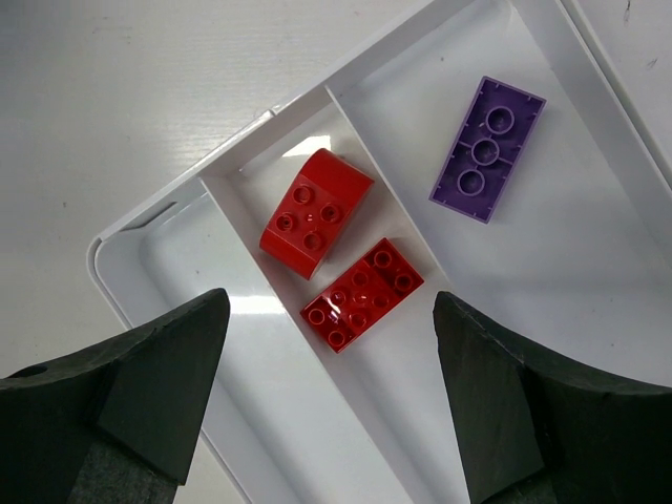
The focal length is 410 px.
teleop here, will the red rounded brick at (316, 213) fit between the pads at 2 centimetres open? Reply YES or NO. NO
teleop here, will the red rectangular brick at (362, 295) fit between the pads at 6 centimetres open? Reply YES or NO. YES
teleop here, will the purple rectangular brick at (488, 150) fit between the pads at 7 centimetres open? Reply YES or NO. YES
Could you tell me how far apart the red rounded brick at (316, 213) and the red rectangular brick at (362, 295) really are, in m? It's about 0.052 metres.
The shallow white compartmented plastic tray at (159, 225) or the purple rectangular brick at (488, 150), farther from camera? I think the shallow white compartmented plastic tray.
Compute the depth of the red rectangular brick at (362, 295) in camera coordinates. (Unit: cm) It's about 21.9 centimetres away.
